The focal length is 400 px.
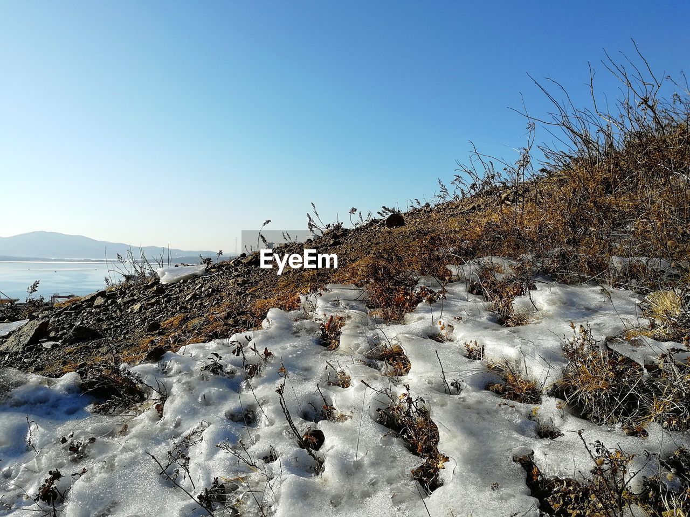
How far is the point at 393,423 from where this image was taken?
2.68m

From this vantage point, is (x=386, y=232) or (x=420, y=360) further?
(x=386, y=232)

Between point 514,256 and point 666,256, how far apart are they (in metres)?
1.35

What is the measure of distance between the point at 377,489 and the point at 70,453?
7.24 ft

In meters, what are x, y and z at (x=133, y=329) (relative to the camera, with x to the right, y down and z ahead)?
(-2.66, 0.90, 5.01)

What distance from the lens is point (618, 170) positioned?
199 inches

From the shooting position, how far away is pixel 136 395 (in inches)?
136

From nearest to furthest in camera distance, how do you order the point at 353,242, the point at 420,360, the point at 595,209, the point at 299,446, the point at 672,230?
the point at 299,446 → the point at 420,360 → the point at 672,230 → the point at 595,209 → the point at 353,242

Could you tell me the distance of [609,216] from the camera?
4.50 meters

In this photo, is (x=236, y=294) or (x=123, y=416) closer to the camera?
(x=123, y=416)

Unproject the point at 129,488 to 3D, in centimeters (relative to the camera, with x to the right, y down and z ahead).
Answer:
(-134, 143, 247)

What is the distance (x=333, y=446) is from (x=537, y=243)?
10.7 ft

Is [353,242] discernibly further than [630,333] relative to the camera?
Yes

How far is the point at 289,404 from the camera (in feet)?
9.82

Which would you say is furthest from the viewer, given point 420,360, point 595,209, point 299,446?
point 595,209

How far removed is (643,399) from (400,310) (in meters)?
2.03

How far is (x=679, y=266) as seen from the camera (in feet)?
11.7

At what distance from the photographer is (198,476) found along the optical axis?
2.49 metres

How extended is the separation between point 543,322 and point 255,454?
2452 mm

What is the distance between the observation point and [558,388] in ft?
8.58

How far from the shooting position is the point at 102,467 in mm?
2639

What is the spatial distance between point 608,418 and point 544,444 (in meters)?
0.44

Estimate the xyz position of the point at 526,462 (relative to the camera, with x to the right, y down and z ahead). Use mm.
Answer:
(1002, 1127, 2199)
